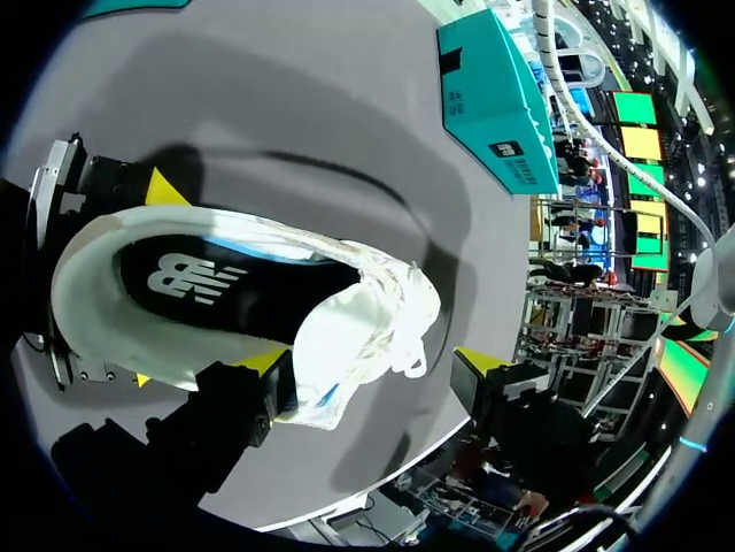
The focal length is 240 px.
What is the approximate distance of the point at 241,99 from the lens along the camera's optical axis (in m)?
0.147

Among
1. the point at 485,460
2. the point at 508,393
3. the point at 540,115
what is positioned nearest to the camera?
the point at 508,393

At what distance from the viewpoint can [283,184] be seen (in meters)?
0.184

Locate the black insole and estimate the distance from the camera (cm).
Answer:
(218, 288), 12.3 cm

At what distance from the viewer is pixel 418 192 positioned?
296 millimetres

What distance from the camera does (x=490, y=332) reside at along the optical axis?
52.2 cm

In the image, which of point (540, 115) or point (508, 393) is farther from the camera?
point (540, 115)

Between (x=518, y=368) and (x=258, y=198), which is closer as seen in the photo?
(x=518, y=368)

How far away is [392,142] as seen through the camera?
260mm

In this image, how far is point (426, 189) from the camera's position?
0.306 metres

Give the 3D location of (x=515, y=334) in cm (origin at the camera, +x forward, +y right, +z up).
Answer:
(70.9, 49.9, -23.6)

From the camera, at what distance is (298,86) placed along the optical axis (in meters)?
0.177

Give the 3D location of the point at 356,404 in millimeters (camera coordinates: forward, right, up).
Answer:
(257, -16, -165)

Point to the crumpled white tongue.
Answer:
(368,311)

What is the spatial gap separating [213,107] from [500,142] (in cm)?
40.1

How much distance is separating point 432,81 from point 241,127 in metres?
0.323

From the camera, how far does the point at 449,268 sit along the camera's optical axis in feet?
1.170

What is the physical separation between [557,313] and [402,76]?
2258mm

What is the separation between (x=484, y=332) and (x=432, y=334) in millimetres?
223
